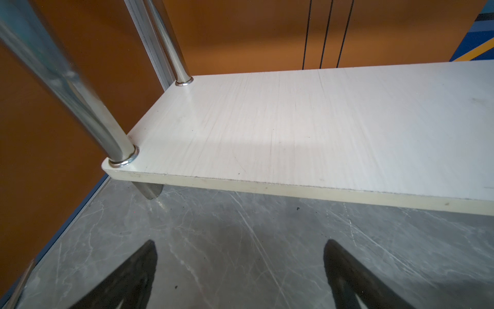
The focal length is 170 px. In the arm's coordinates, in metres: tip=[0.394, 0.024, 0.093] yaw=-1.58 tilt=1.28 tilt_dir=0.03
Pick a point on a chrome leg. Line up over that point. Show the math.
Chrome leg: at (150, 190)
Spot straight below the gripper: (249, 287)
Gap right in the picture ~ -0.118 m
Gap up in the picture ~ 0.092 m
Picture right, in the arm's axes = (cos(yaw), sin(yaw)) = (cos(-1.58), sin(-1.58)) = (-0.009, -1.000)
Picture up, in the arm's axes = (-sin(yaw), cos(yaw)) = (1.000, -0.009)
Move = gap right * picture right + gap up * picture up = -0.118 * (-0.009, -1.000) + 0.092 * (1.000, -0.009) = (0.093, 0.117) m
New position = tip + move = (0.394, 0.024) + (0.093, 0.117) = (0.487, 0.141) m
Length of the move = sqrt(0.093**2 + 0.117**2) = 0.149 m
Already lined up (within 0.02 m)? 0.149 >= 0.02, so no
